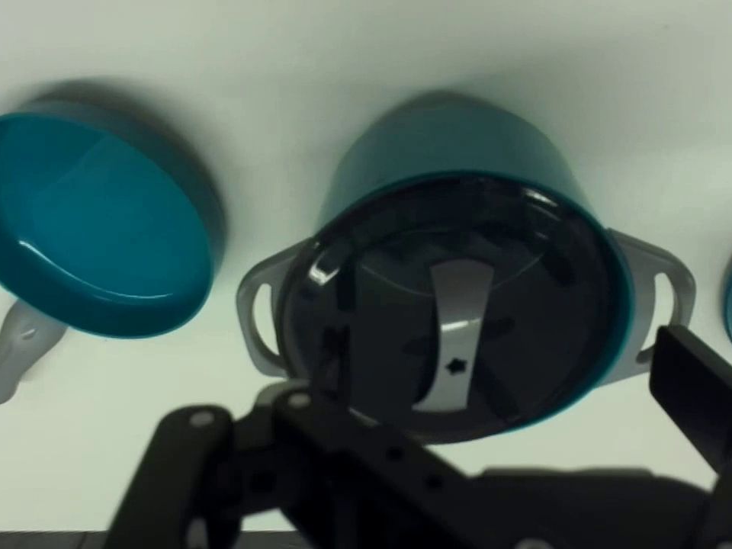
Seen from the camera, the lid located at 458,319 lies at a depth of 15.6 cm.
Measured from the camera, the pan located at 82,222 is 27.5 cm away.
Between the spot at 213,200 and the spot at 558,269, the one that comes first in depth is the spot at 558,269.
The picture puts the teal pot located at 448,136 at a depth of 18.2 cm.
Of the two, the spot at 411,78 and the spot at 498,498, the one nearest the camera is the spot at 498,498.
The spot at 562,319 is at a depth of 18.3 cm.
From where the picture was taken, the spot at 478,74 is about 21.9 cm away.
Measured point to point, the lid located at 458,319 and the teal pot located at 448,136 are 6.3 cm apart.
